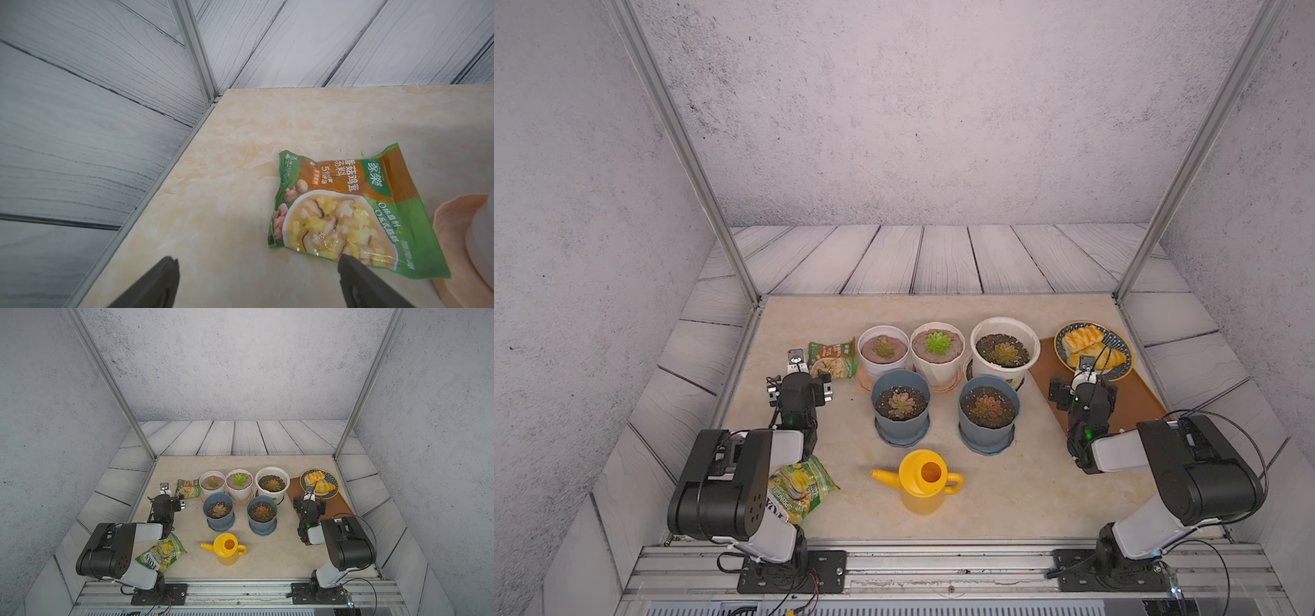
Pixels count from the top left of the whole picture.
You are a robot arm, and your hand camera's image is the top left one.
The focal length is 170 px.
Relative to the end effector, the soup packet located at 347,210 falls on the right.
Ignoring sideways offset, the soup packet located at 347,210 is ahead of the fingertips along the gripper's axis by 74 millimeters.
